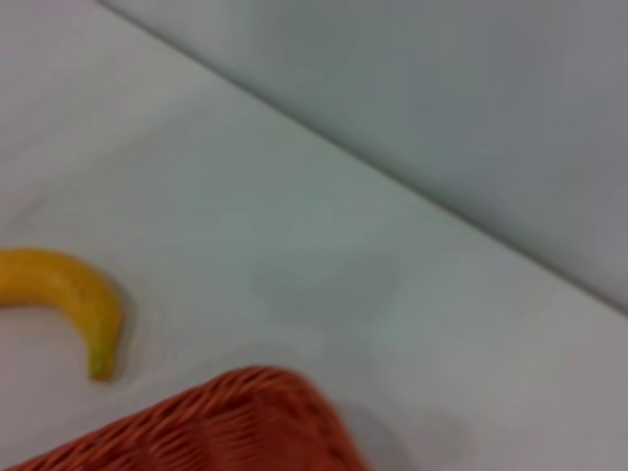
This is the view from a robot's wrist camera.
what is distance between the basket @ <222, 422> and pixel <431, 346>
Tell me briefly. roughly 0.150 m
I'm trying to tell which is farther from the camera, pixel <479, 444> or pixel <244, 25>. Tell me briefly. Pixel <244, 25>, I'd say.
What depth does the camera see pixel <362, 249> at? Tell me briefly. Roughly 0.427 m.
